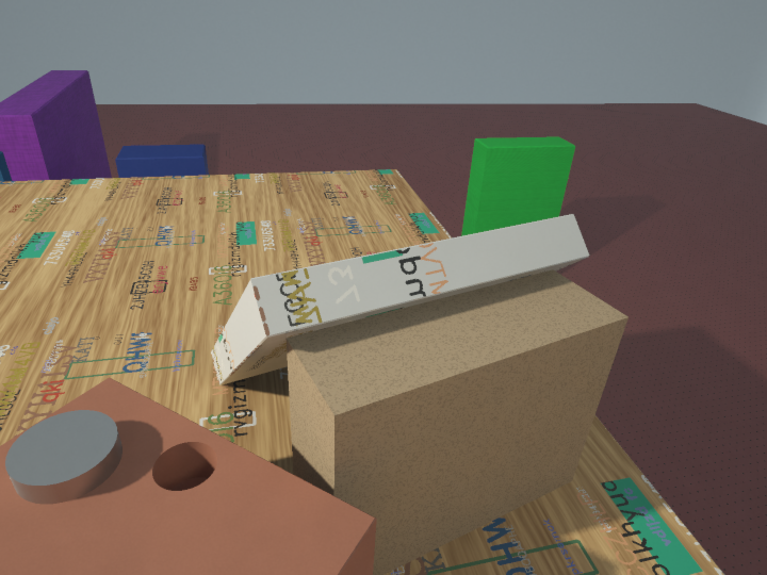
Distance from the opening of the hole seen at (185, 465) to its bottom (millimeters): 20
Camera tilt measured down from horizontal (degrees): 31
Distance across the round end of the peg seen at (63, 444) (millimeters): 34
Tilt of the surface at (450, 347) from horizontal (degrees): 0
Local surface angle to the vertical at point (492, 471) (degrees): 0
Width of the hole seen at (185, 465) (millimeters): 22
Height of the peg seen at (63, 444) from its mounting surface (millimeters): 9
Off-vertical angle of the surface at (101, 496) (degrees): 90
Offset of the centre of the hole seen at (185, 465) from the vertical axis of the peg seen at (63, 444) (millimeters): 40
